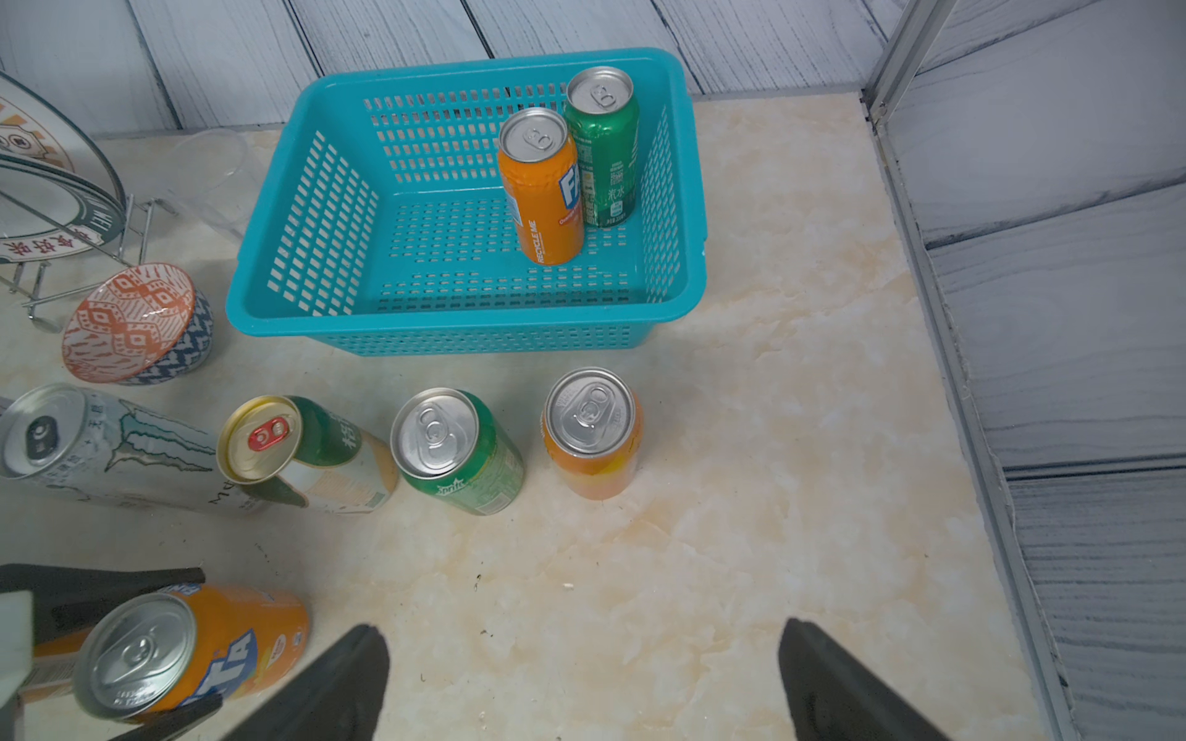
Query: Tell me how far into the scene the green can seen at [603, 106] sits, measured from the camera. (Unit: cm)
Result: 33 cm.
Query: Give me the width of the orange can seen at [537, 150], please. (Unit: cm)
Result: 6 cm.
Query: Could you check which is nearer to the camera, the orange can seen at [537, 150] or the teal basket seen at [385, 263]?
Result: The orange can.
